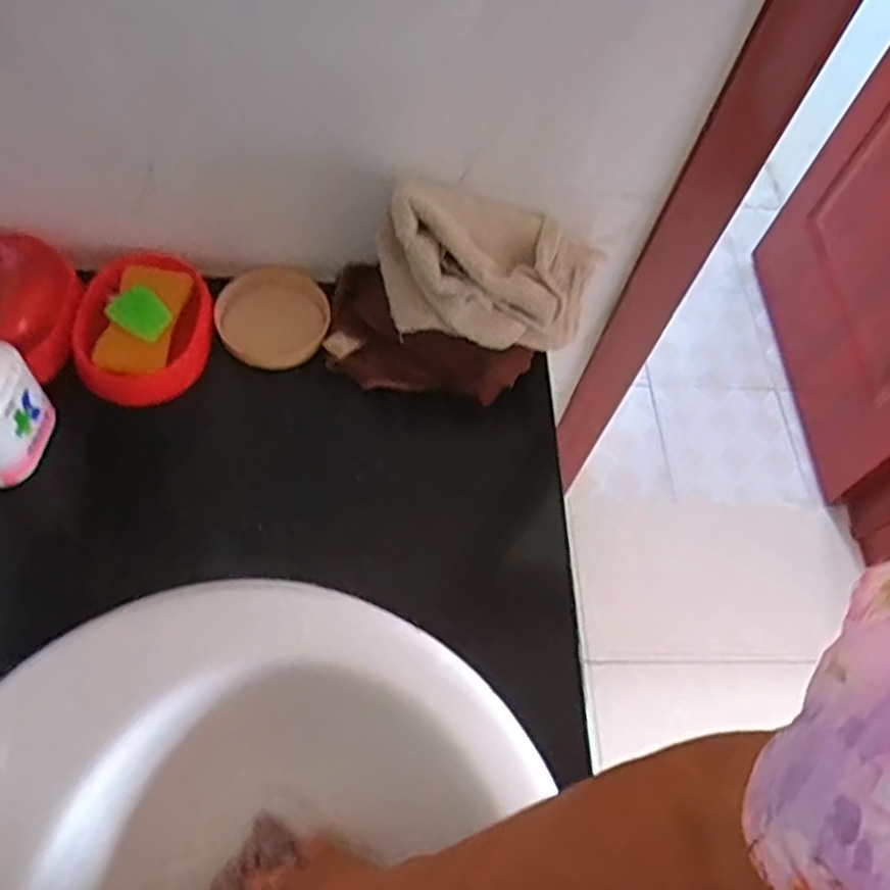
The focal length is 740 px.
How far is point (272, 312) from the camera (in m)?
0.637
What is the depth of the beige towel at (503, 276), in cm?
60.2
